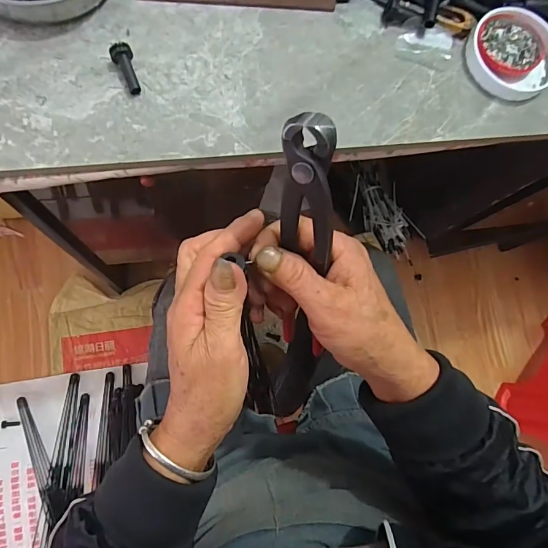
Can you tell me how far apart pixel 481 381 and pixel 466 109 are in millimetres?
1076

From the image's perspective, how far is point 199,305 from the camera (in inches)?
9.35

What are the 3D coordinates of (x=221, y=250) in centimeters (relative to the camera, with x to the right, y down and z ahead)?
(-3.3, -1.5, 24.8)

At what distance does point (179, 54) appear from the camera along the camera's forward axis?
1.177ft

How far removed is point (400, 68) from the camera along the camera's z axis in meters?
0.397

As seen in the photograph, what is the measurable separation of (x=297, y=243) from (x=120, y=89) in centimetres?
21.9

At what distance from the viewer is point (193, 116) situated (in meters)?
0.347

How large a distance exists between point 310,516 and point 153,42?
0.432 meters

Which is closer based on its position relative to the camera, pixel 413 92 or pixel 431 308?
pixel 413 92

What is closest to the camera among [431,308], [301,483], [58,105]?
[58,105]

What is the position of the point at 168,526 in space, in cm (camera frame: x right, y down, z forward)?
(-6.8, 16.2, 23.8)

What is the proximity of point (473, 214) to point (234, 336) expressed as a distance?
2.880 ft

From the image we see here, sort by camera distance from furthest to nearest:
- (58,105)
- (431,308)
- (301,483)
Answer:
(431,308)
(301,483)
(58,105)

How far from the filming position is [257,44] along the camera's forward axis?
375 millimetres

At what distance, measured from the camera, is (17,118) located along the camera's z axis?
322mm

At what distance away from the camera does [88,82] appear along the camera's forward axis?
1.113 feet

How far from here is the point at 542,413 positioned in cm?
110.8

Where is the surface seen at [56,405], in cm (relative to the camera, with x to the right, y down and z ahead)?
(-56.2, 34.0, 96.8)

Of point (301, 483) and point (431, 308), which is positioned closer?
point (301, 483)

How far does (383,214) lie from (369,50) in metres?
0.837

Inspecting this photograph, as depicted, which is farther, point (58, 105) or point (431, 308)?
point (431, 308)

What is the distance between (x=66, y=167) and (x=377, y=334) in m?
0.277

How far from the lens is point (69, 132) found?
0.325 meters
